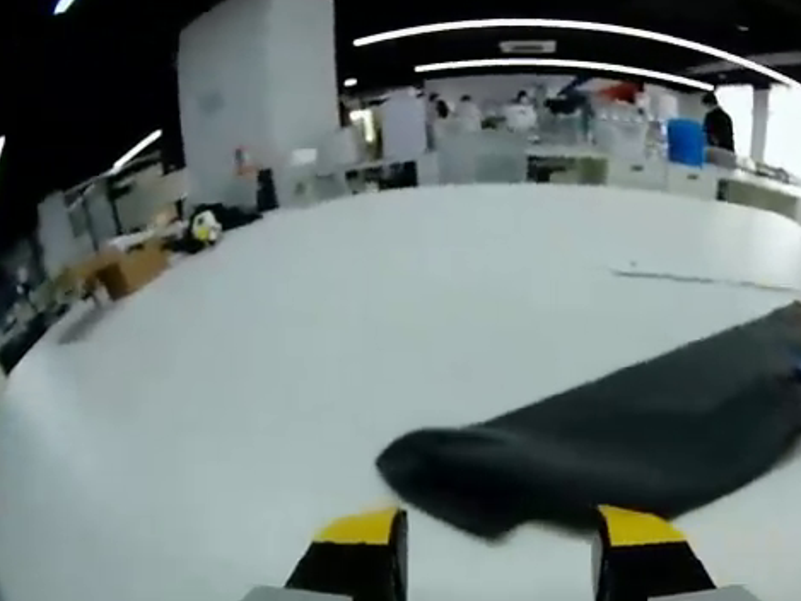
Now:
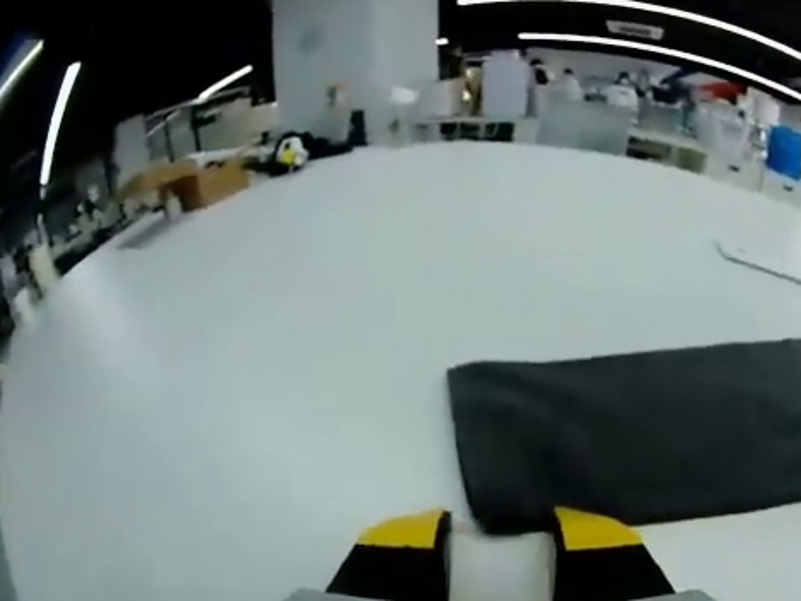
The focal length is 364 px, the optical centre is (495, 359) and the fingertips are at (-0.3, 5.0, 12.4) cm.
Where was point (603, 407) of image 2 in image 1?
[514, 451]
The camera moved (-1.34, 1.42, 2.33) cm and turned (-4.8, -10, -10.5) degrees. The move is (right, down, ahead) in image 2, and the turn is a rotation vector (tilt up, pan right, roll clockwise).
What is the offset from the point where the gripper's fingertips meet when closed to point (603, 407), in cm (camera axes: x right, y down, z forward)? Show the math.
Match in image 1: (514, 451)
Lens distortion: too large to triangulate
Depth by eye ~ 15.9 cm
Right of the camera ~ 4.9 cm
Down from the camera ~ 2.2 cm
Offset = (right, down, depth) - fingertips = (4.9, 2.2, 15.9) - (-0.3, 5.0, 12.4) = (5.2, -2.8, 3.5) cm
Between the fingers? no
